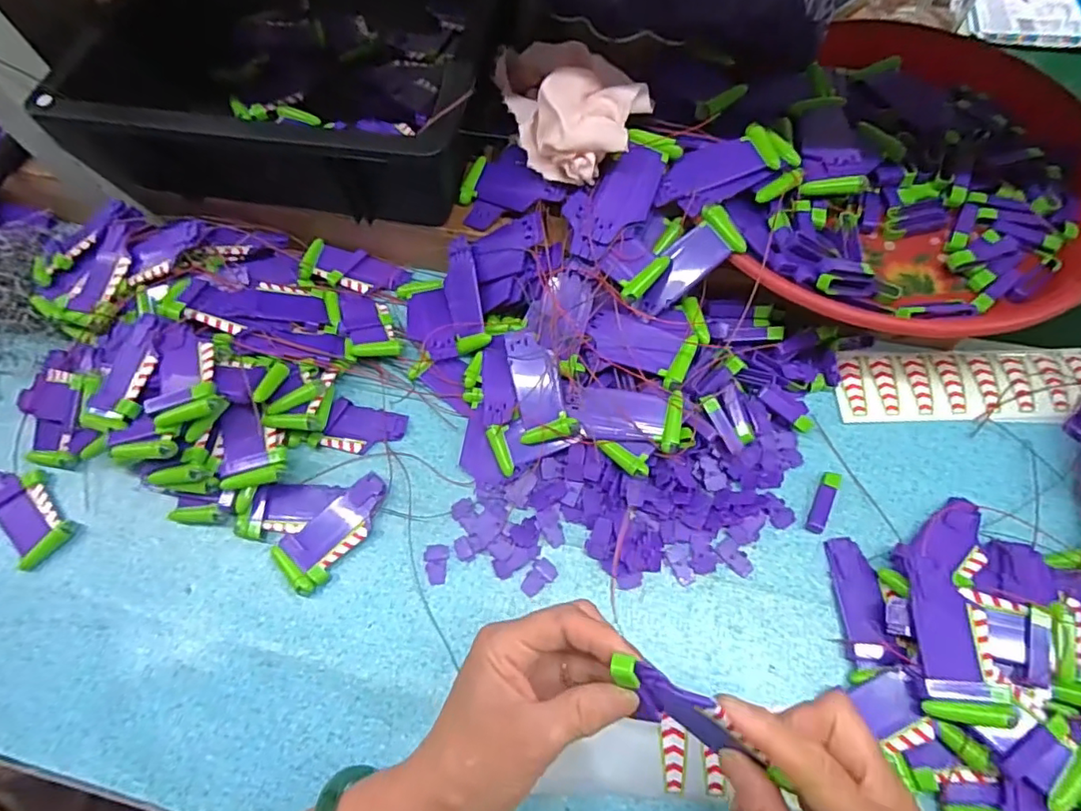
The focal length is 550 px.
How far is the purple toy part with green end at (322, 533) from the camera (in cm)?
39.8
